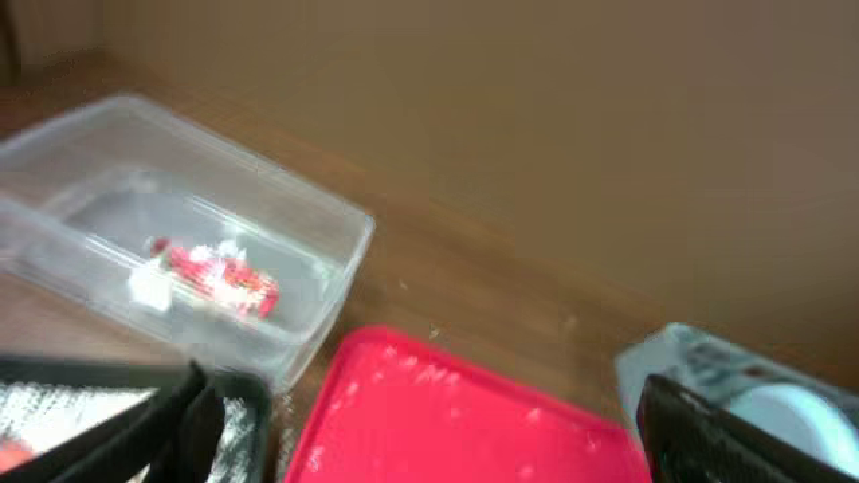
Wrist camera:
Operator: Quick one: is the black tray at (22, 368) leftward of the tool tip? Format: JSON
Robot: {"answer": true}
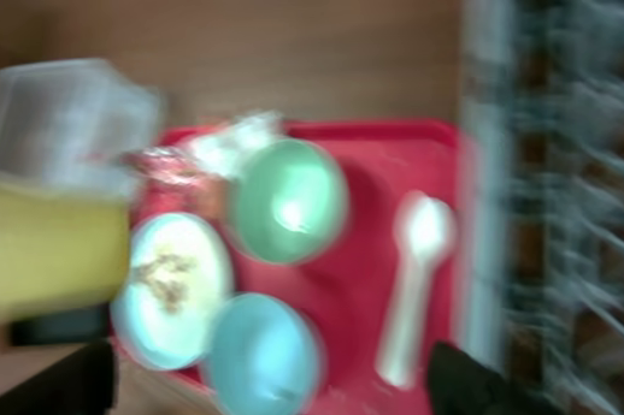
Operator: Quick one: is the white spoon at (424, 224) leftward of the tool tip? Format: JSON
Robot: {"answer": false}
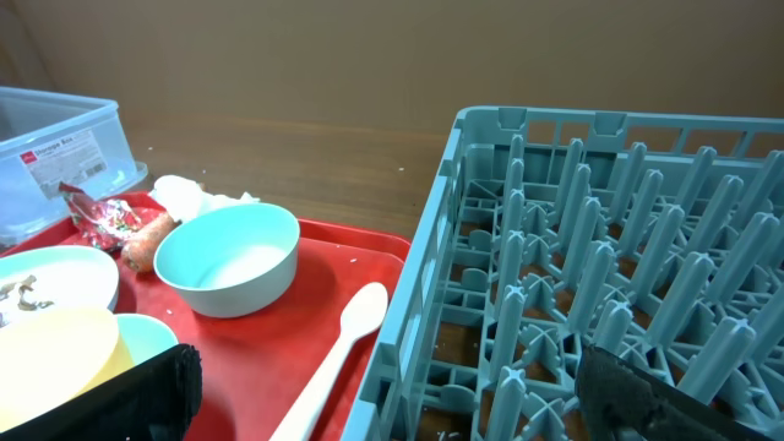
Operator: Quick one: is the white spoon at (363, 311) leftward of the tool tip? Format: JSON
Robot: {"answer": true}
